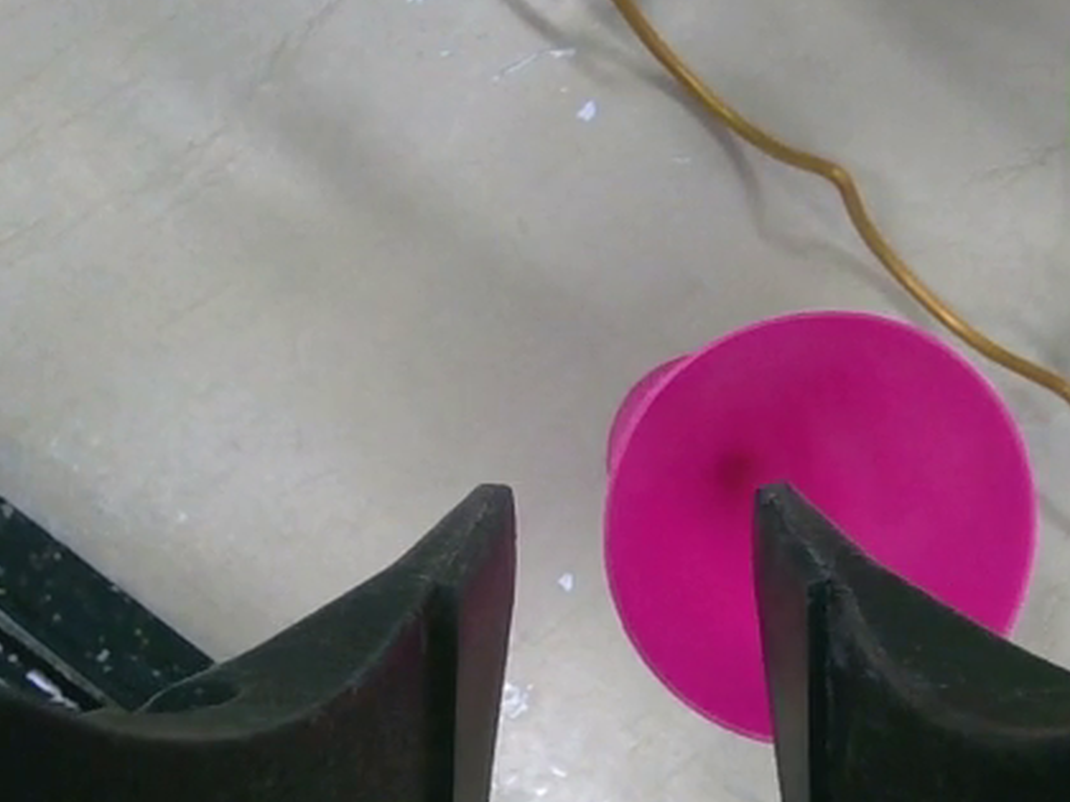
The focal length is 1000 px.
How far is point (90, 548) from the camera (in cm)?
34.3
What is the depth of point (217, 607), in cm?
34.6
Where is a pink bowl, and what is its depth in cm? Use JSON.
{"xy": [852, 408], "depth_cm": 22.9}
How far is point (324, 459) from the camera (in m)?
0.347
